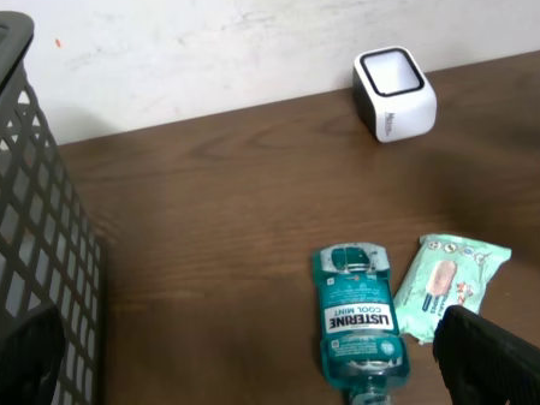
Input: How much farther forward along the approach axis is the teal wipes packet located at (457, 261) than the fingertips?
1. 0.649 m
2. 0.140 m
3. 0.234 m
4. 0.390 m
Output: 3. 0.234 m
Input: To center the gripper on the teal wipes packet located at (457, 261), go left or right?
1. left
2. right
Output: 2. right
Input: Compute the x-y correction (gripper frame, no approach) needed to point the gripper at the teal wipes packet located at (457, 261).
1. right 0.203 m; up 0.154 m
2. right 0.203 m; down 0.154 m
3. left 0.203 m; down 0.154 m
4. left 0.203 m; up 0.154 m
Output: 2. right 0.203 m; down 0.154 m
